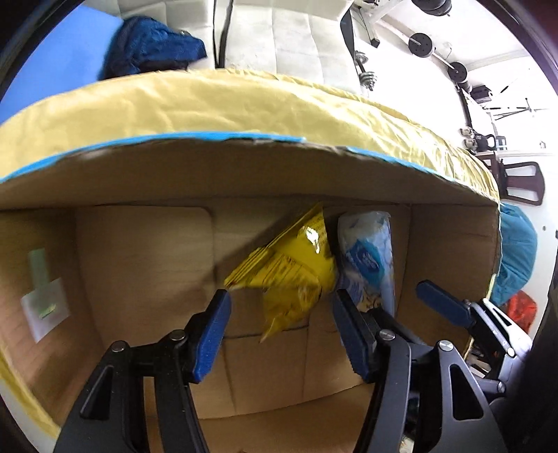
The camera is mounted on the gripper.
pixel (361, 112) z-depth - 18.0 centimetres
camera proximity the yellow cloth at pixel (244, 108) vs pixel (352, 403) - The yellow cloth at pixel (244, 108)
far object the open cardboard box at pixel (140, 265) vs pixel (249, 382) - Pixel (249, 382)
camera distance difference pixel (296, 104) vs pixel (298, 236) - 2.5 centimetres
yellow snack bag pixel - (289, 275)
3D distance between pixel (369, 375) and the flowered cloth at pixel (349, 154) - Not found
